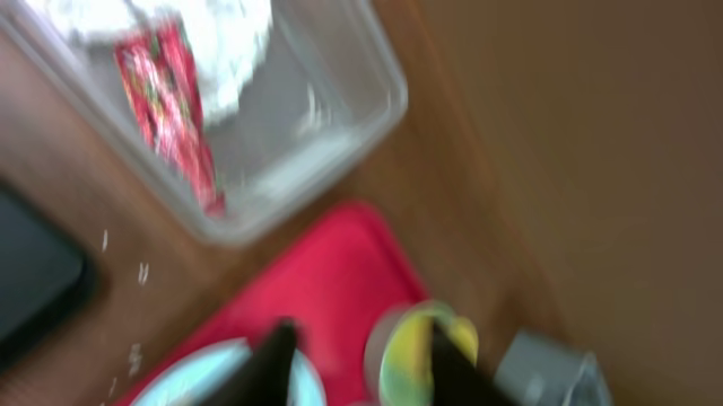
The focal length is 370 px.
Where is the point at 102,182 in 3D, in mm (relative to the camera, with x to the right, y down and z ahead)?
(-189, -16, 263)

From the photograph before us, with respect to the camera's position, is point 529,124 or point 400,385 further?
point 529,124

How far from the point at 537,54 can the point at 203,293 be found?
1.317ft

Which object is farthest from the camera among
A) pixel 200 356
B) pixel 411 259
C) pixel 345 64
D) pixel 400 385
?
pixel 411 259

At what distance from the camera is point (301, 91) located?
0.350m

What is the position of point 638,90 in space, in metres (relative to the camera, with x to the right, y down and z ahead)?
(0.263, -0.108, 0.345)

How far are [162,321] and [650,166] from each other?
49.1cm

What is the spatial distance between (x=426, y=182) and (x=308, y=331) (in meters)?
0.222

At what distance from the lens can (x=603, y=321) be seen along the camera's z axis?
598mm

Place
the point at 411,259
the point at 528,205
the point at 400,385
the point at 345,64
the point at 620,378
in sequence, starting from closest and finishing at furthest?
1. the point at 345,64
2. the point at 400,385
3. the point at 411,259
4. the point at 528,205
5. the point at 620,378

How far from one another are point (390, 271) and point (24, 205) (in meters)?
0.323

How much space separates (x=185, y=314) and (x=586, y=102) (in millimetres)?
438

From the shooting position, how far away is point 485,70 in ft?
1.429

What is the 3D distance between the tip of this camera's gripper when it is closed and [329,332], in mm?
300

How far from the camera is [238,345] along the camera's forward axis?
32.4 centimetres

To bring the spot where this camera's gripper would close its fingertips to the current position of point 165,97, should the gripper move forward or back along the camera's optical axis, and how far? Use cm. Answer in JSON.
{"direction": "forward", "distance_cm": 16.8}

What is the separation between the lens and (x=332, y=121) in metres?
0.367

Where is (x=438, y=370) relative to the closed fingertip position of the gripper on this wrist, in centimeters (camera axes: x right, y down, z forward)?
(1.9, 0.6, -0.9)

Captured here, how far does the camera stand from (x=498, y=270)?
1.801 ft

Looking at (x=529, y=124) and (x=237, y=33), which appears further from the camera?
(x=529, y=124)

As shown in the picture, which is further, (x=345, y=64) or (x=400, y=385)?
(x=400, y=385)

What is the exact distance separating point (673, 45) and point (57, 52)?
475 mm

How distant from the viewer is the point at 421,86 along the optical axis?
0.447m

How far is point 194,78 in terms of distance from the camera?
0.264 meters

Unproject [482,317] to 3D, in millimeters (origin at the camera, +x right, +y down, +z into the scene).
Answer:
(174, 164, 529)

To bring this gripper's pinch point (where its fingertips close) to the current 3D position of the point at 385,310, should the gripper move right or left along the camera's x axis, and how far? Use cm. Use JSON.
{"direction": "right", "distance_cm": 2.8}

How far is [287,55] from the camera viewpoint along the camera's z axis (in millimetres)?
340
